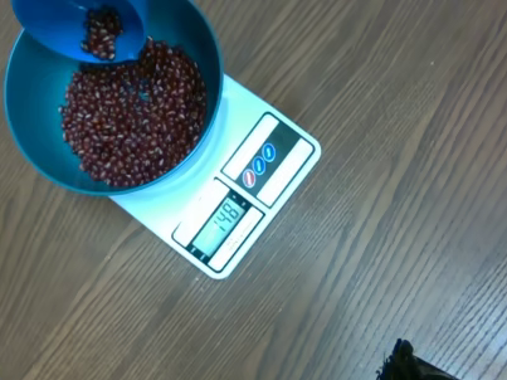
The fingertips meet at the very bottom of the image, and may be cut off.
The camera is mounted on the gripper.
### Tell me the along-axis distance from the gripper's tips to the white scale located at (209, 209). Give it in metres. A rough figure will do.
About 0.26 m

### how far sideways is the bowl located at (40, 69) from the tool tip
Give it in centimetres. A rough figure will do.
Left by 13 cm

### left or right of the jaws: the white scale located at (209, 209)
Right

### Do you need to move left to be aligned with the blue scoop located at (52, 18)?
Yep

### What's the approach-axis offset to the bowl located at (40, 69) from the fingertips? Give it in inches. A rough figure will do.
About 11 in

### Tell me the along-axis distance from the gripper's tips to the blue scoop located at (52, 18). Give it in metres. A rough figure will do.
About 0.26 m

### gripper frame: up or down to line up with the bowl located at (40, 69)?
Up

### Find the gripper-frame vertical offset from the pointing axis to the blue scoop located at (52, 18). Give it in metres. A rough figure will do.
Up by 0.08 m

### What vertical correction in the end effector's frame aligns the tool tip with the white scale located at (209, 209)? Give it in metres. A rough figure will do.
Down by 0.07 m

